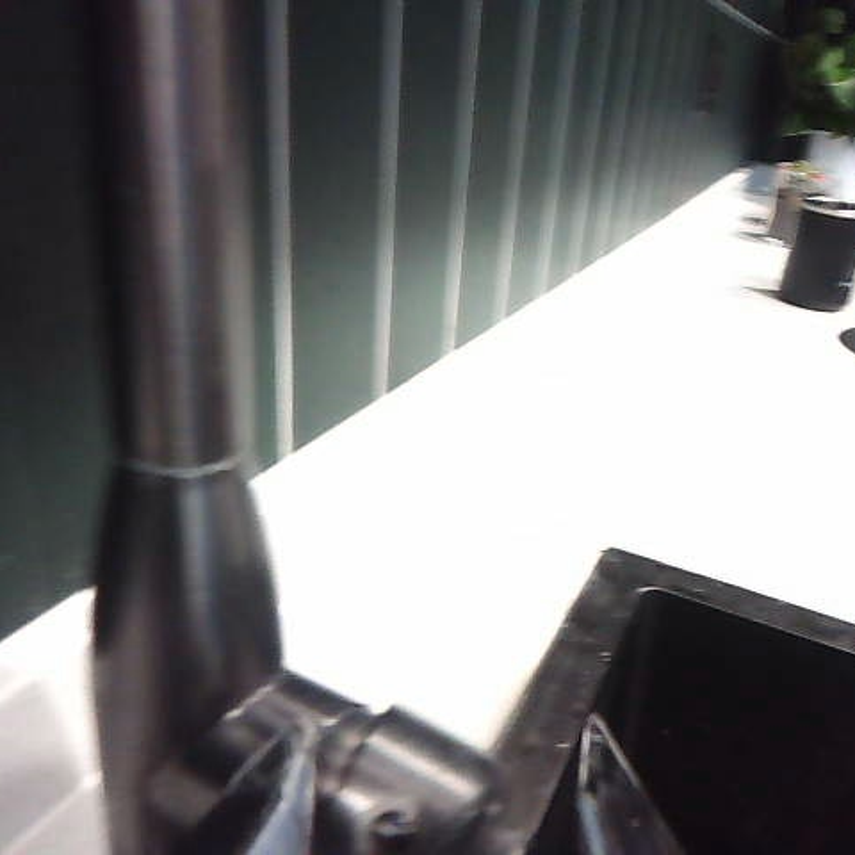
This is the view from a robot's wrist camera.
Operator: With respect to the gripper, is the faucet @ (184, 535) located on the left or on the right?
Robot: left
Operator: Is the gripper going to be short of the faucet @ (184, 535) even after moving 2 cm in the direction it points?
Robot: Yes
